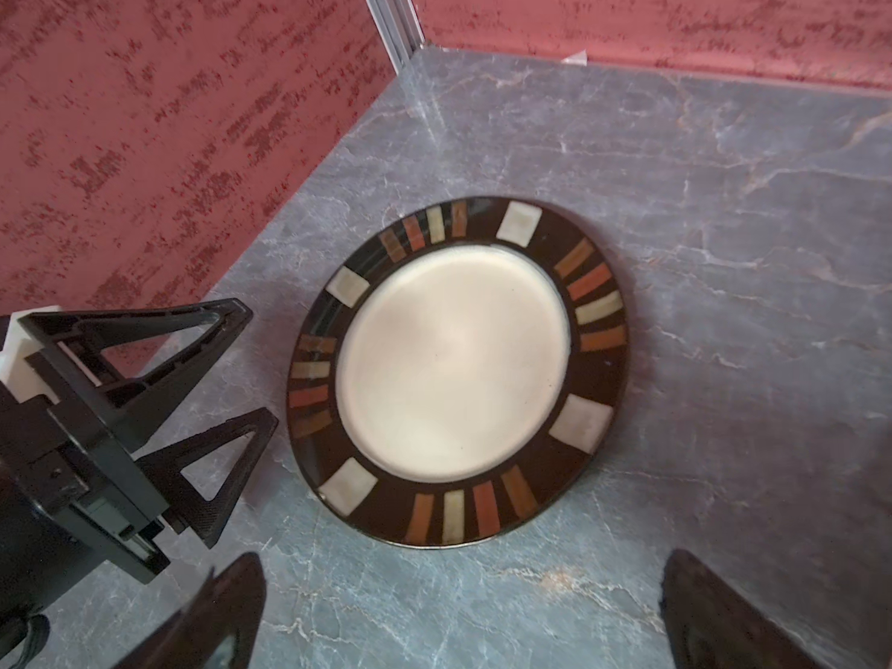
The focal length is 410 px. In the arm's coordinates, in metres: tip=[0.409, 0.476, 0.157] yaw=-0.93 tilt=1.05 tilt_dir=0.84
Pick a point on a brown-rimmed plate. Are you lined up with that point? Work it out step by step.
Brown-rimmed plate: at (458, 371)
Where the gripper would land if lowered vertically: (545, 602)
Offset right in the picture ≈ -0.037 m
Offset up in the picture ≈ 0.115 m
Picture right, in the arm's axes = (cos(yaw), sin(yaw)) = (cos(-0.93), sin(-0.93)) = (0.598, -0.802)
Picture up, in the arm's axes = (-sin(yaw), cos(yaw)) = (0.802, 0.598)
Move = offset right × picture right + offset up × picture up = -0.037 × (0.598, -0.802) + 0.115 × (0.802, 0.598) = (0.070, 0.098) m
Target = tip + move = (0.409, 0.476) + (0.070, 0.098) = (0.479, 0.574) m
Length of the move = √(0.070² + 0.098²) = 0.120 m
Lined up (within 0.02 m)? 0.120 ≥ 0.02, so no
